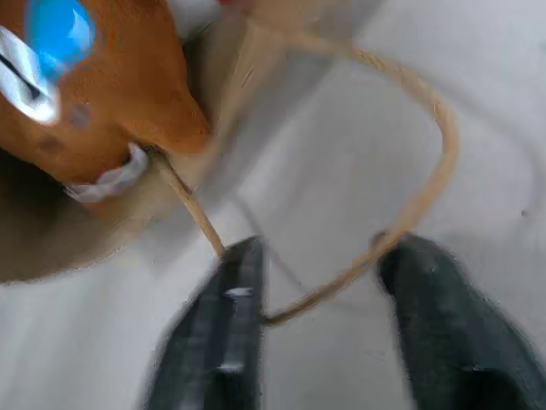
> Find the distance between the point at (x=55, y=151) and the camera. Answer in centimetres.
15.7 cm.
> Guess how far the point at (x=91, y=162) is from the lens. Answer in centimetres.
16.2 cm.
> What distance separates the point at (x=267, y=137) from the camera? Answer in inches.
6.6 in.
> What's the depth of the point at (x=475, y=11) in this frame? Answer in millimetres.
128 mm.
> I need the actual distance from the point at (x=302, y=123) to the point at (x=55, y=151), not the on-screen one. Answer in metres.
0.096 m.
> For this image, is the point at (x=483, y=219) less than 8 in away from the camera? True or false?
True.
